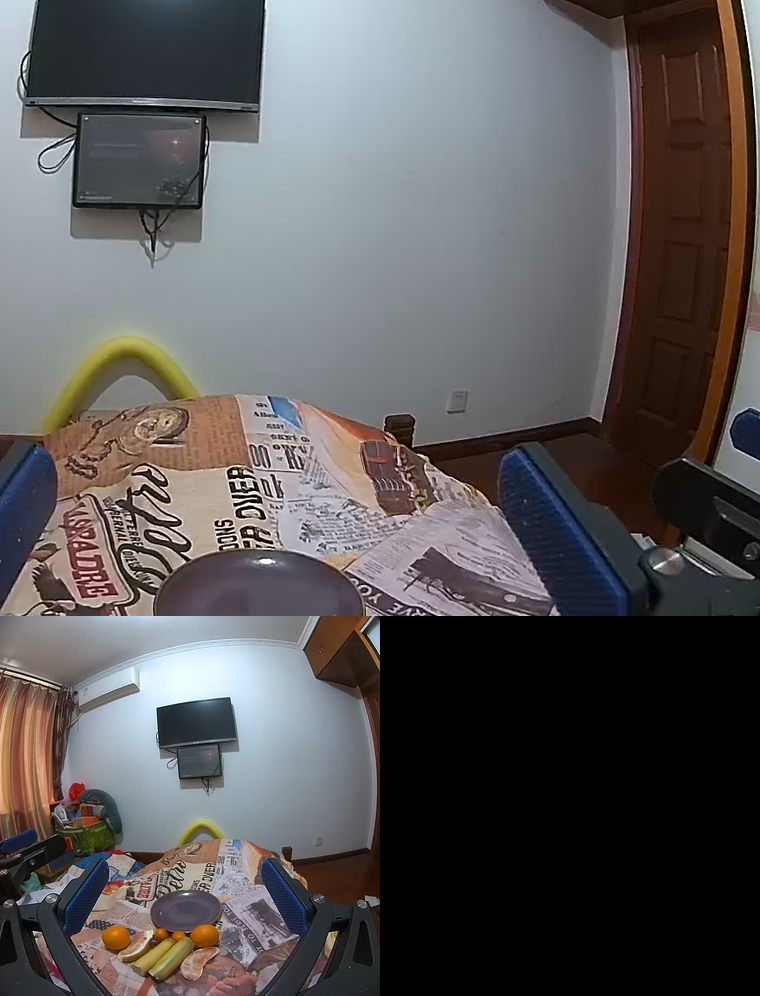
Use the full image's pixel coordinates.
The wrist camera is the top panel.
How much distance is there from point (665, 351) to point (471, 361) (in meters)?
0.906

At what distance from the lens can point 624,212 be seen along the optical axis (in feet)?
7.581

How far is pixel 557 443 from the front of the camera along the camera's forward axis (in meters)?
2.366

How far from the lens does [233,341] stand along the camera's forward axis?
1.684 metres

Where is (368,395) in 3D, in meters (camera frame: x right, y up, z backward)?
(-0.037, -0.321, -1.939)

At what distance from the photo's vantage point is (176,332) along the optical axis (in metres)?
1.597

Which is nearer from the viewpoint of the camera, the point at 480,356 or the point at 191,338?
the point at 191,338

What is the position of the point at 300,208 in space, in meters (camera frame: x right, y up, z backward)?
(-0.253, 0.324, -1.705)

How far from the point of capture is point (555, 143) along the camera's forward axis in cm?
212.8

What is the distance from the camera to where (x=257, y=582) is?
478 mm

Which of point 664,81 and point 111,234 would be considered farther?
point 664,81

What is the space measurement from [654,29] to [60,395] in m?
2.827

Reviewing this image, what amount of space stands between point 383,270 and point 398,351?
1.037 ft

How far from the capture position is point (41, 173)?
1.330 metres

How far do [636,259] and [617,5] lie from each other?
3.851 feet

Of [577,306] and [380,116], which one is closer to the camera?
[380,116]

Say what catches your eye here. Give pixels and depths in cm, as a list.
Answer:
- table cloth [191,496]: 64.3 cm
- empty purple plate [258,611]: 43.7 cm
- yellow foam arch [122,378]: 152.6 cm

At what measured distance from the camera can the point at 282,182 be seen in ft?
5.457
